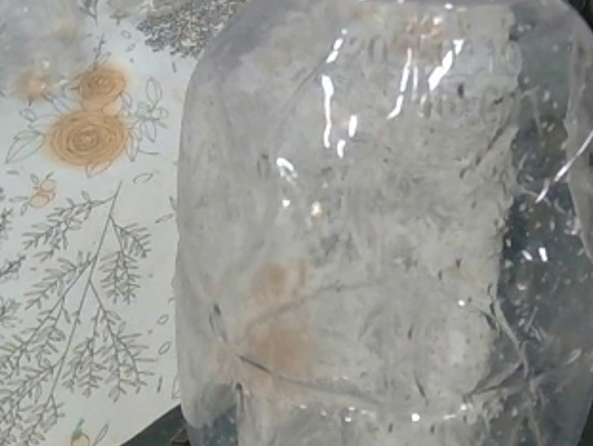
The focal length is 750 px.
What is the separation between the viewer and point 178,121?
44.6 cm

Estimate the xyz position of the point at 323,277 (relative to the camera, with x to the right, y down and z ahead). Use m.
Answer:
(0.003, 0.005, 0.072)

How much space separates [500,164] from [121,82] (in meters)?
0.420

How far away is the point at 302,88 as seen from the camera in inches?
2.86

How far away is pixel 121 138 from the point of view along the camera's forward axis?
438 millimetres

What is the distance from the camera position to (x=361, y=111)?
70 mm

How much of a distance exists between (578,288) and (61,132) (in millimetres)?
404

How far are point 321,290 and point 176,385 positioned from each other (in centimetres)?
28.8

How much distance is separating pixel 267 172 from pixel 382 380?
23mm

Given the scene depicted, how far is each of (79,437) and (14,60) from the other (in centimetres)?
23.8

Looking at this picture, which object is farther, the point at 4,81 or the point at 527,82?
the point at 4,81

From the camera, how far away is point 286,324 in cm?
7.5

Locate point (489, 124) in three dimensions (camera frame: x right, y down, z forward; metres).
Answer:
(0.018, -0.009, 0.069)

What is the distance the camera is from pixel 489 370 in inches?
2.76

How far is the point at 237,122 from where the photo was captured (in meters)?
0.077

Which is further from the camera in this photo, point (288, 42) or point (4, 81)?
point (4, 81)

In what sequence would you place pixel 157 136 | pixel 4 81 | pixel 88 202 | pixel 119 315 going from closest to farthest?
pixel 119 315 < pixel 88 202 < pixel 157 136 < pixel 4 81

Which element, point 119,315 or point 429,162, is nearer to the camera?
point 429,162

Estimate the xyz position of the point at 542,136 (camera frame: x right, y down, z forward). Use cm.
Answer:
(2.3, -0.8, 7.0)

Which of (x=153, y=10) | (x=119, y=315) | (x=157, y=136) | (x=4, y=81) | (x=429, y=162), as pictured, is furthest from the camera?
(x=153, y=10)

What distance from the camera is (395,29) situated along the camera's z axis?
7.0cm

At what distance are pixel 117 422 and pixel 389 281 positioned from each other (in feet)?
0.961

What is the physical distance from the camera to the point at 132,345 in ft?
1.179
